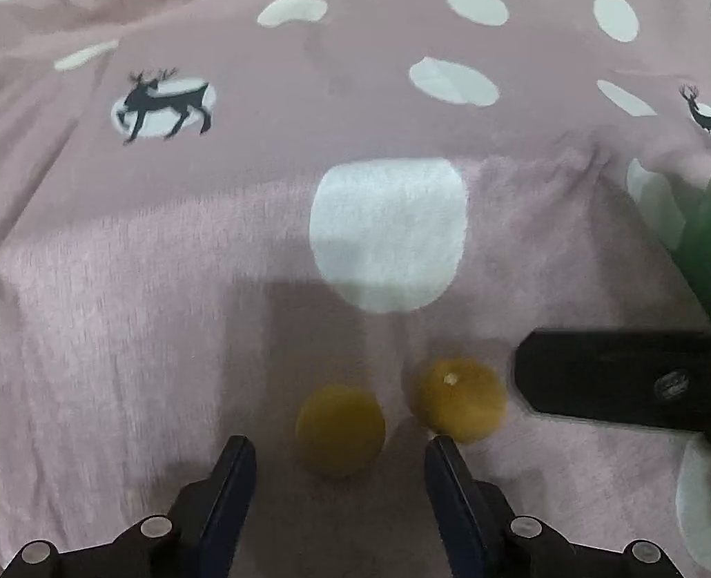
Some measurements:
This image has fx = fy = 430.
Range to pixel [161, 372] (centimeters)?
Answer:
12.2
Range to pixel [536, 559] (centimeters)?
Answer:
6.0
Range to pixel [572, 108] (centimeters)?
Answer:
28.1
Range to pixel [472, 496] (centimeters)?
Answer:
8.3
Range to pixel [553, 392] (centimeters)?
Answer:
7.9
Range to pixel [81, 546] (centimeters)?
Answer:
8.9
